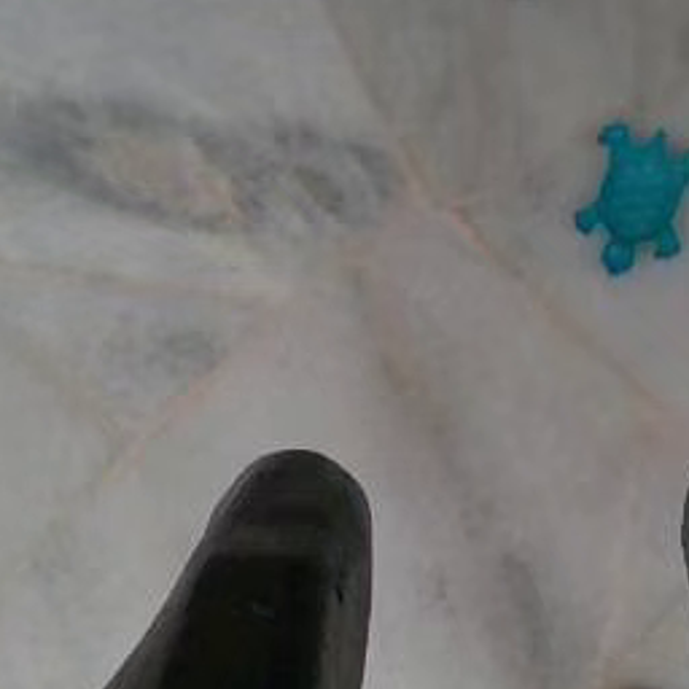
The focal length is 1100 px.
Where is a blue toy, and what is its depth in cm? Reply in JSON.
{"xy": [647, 181], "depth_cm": 68.1}
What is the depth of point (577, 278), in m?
0.681
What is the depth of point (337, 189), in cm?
70.3
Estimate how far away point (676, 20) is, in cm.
69.4
